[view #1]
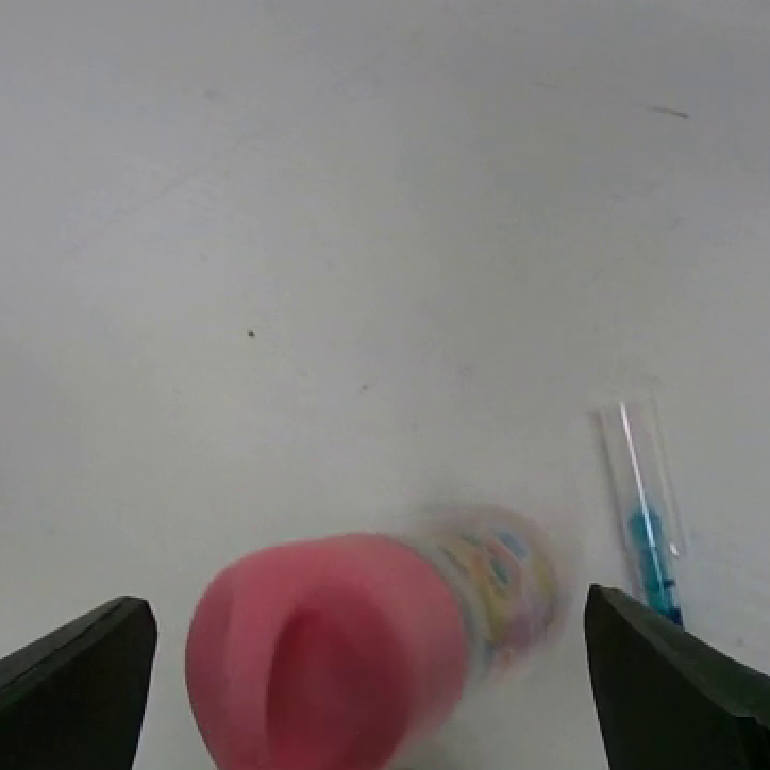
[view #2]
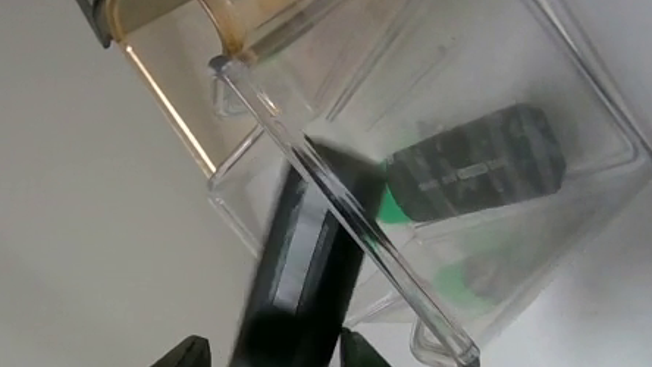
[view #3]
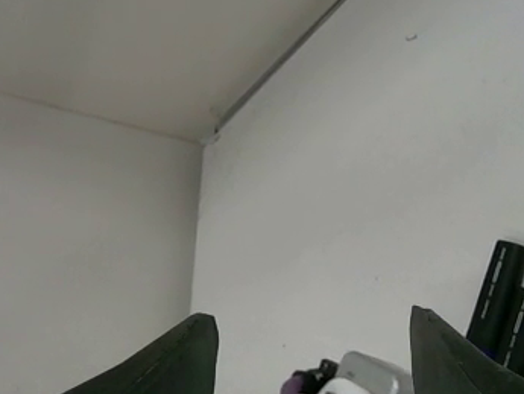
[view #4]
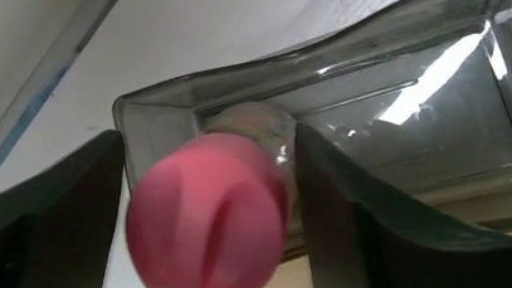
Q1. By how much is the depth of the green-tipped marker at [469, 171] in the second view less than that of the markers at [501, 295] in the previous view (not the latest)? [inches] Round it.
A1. 9

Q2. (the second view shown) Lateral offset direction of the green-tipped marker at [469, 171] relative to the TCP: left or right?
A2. right

